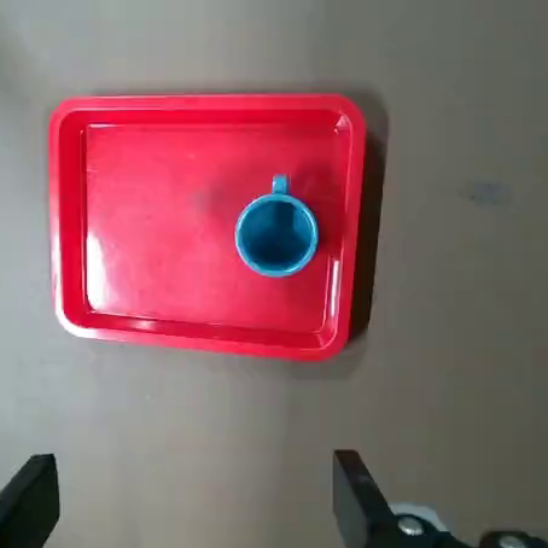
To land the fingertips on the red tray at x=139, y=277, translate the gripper 9.2 cm to the left, 2.6 cm up and 39.3 cm forward.
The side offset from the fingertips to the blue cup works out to 6.1 cm to the right.
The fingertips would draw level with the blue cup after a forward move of 35.1 cm.
